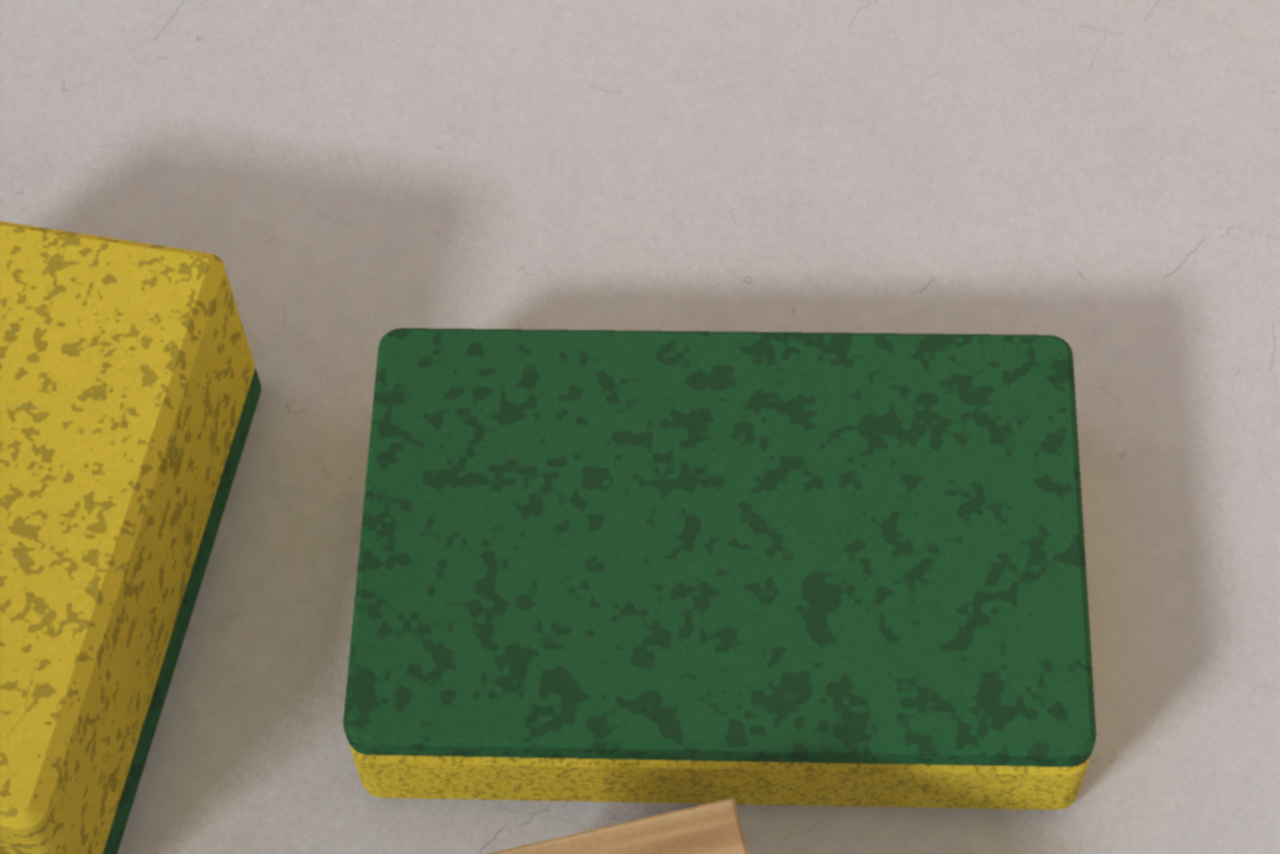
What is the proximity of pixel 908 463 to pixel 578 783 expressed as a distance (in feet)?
0.23

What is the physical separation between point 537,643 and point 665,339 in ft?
0.18

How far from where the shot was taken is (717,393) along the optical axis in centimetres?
39.7

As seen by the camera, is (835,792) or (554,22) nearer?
(835,792)

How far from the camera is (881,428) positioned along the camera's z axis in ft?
1.29

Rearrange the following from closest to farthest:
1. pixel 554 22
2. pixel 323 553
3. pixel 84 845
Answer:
pixel 84 845 → pixel 323 553 → pixel 554 22

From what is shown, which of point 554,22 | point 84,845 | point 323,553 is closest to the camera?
point 84,845

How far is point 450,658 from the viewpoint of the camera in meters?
0.38

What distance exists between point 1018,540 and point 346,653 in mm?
107

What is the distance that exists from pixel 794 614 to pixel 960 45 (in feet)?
0.43

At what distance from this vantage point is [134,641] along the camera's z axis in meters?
0.38

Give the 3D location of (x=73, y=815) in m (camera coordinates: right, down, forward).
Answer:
(-0.081, 0.055, 0.364)

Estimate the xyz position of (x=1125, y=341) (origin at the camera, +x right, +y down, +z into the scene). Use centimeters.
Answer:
(8.1, -1.4, 42.8)

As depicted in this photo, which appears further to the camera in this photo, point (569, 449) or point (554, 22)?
point (554, 22)

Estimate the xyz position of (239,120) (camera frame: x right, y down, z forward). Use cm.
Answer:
(-7.1, -5.5, 45.6)

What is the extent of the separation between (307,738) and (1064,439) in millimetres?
126

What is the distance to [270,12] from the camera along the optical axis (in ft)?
1.53

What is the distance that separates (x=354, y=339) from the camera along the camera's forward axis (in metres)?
0.43

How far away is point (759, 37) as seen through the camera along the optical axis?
462 mm

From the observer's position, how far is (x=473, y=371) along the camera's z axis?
40.0 centimetres

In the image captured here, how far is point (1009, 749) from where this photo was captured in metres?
0.37
